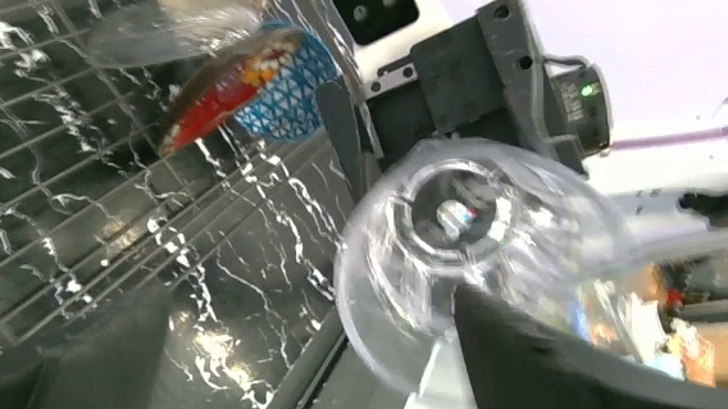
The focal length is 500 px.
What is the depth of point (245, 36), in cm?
39.5
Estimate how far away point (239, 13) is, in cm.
39.5
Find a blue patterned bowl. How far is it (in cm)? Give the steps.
Position in the image: (285, 113)
Edges: (262, 137), (331, 58)
Size in pixels = √((331 - 262)² + (137 - 58)²) = 105 px
Actual size ≈ 10.7 cm
Depth = focal length × actual size / size in pixels = 500 × 10.7 / 105 = 51.0 cm
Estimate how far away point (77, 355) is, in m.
0.091
